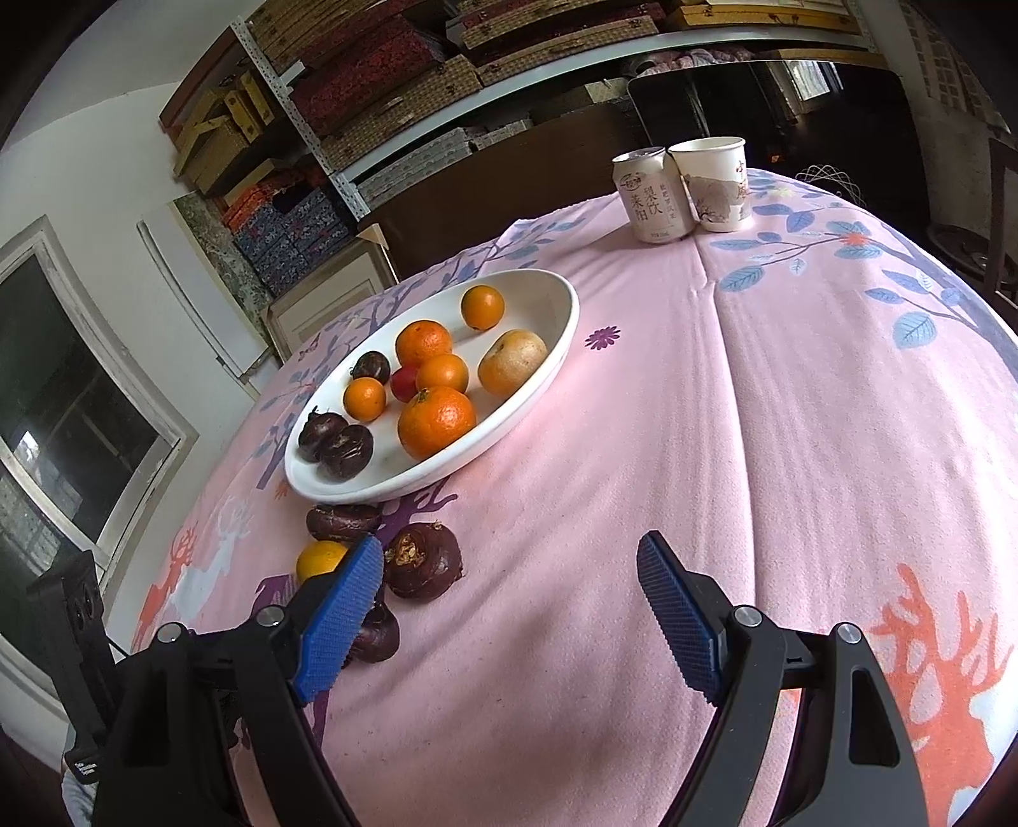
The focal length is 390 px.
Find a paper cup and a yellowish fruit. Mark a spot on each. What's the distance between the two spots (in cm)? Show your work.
Paper cup: pixel (712, 165), depth ≈ 23.8 cm
Yellowish fruit: pixel (517, 354), depth ≈ 21.4 cm
Difference across the image ≈ 24.4 cm
Depth difference = 23.8 − 21.4 = 2.4 cm
Straight-line distance = √(difference across the image² + depth difference²) = √(24.4² + 2.4²) = 24.5 cm
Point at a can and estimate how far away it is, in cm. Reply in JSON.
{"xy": [648, 182], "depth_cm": 28.0}
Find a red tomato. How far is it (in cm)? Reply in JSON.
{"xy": [404, 380], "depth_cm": 27.9}
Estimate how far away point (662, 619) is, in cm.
9.0
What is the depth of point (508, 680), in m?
0.132
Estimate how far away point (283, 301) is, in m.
1.268
